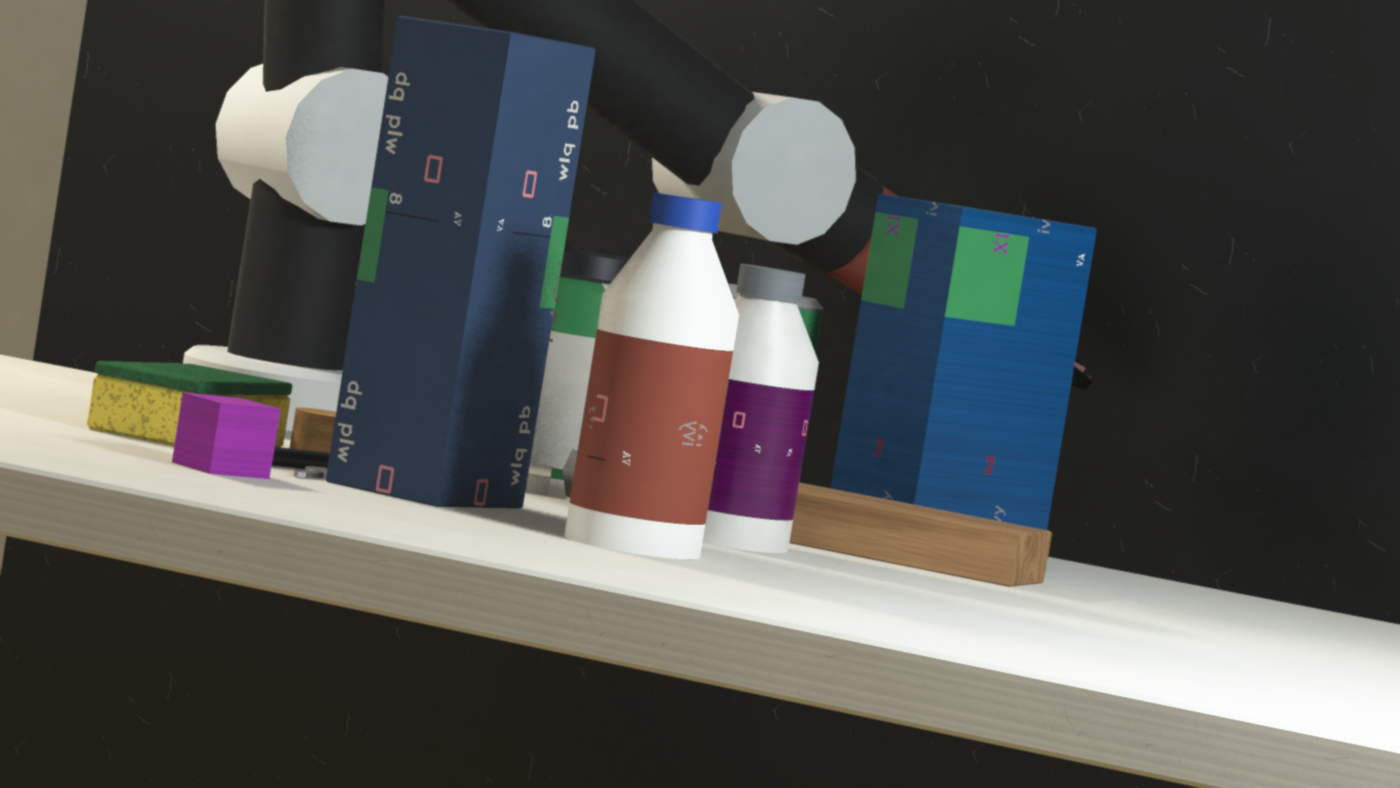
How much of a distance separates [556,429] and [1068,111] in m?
0.50

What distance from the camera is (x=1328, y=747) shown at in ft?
5.01

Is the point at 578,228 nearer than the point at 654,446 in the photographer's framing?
No

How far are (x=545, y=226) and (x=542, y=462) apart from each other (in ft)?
0.76

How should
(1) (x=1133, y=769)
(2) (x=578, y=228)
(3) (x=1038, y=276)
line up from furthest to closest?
(2) (x=578, y=228)
(3) (x=1038, y=276)
(1) (x=1133, y=769)

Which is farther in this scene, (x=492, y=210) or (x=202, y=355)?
(x=202, y=355)

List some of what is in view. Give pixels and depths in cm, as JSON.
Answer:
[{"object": "block", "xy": [919, 537], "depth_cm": 191.3}]

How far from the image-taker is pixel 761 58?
2.51m

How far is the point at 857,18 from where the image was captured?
2.49 metres

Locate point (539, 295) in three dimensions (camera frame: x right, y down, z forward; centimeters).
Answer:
(-7.3, -4.5, 188.0)

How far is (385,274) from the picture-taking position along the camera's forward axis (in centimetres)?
186.0

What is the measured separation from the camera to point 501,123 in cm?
183.3

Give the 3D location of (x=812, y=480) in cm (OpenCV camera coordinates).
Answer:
(6.8, 5.2, 250.0)

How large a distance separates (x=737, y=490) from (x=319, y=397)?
0.29 meters

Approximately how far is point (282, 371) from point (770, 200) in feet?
0.97

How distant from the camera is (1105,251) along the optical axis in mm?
2434

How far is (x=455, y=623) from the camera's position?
165.6 centimetres

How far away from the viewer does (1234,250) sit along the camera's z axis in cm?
240.6
